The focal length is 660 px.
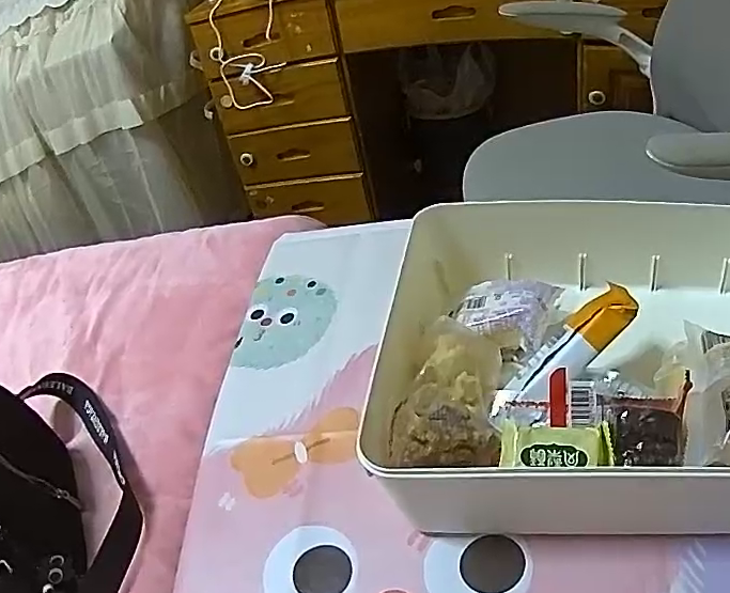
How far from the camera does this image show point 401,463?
1.223 ft

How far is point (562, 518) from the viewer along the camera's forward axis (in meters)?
0.347

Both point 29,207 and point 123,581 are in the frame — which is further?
point 29,207

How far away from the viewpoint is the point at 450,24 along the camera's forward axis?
1268 mm

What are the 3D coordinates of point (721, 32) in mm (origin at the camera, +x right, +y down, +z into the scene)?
(496, -441, 851)

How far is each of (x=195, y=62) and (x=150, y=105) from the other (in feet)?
0.452

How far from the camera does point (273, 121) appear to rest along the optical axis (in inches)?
59.28

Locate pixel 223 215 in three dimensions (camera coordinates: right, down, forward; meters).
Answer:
(-0.378, -0.226, 1.725)

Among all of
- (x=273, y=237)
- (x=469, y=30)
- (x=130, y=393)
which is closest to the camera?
(x=130, y=393)

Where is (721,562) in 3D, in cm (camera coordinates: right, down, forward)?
(21.0, 15.4, 32.5)

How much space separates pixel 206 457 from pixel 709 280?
0.423m

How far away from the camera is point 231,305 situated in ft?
2.681

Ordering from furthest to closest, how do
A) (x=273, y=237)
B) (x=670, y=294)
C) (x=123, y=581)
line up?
(x=273, y=237) > (x=123, y=581) > (x=670, y=294)

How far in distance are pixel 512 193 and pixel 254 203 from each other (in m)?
0.857

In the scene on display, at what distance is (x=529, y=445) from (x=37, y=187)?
5.332 feet

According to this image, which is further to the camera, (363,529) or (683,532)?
(363,529)

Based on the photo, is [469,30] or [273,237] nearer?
[273,237]

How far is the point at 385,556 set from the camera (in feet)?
1.285

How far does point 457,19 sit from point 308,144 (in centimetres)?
45.8

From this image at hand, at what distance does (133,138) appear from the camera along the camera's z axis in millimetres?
1480

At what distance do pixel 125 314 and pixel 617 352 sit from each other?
663mm

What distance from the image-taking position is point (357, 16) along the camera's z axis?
129.8 cm

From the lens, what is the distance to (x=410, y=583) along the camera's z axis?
0.373m
